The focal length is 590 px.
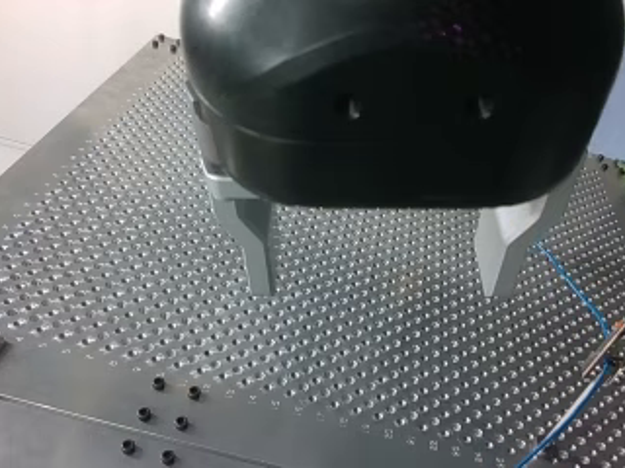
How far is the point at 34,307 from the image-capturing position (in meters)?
0.533

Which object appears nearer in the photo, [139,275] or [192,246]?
[139,275]

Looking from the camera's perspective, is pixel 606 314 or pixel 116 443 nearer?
pixel 116 443

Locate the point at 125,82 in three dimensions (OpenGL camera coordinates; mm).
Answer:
(-269, 219, -881)

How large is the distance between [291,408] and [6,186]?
39.7 cm

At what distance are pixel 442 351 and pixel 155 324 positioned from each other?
278 mm

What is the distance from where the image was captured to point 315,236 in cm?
68.9

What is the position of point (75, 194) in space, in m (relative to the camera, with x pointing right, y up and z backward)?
(-0.259, 0.043, -0.664)

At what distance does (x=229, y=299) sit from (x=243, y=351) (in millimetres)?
67

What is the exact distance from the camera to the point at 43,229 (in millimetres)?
612

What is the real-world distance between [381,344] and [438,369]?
59 millimetres

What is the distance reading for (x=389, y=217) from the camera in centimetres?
75.0

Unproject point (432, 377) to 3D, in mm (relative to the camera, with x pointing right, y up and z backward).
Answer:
(114, -137, -558)

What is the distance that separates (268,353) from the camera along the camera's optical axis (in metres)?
0.543

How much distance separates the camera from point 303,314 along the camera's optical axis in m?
0.589

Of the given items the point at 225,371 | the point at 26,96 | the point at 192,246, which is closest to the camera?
the point at 225,371

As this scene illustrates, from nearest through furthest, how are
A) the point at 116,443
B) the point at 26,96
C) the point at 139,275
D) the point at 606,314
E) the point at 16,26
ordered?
the point at 116,443, the point at 139,275, the point at 606,314, the point at 16,26, the point at 26,96

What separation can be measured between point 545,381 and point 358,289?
0.210 meters

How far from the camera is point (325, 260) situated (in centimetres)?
66.0

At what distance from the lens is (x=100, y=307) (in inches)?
21.56

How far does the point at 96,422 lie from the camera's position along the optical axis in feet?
1.504

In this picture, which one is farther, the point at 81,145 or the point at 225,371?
the point at 81,145

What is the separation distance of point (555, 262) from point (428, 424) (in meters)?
0.327
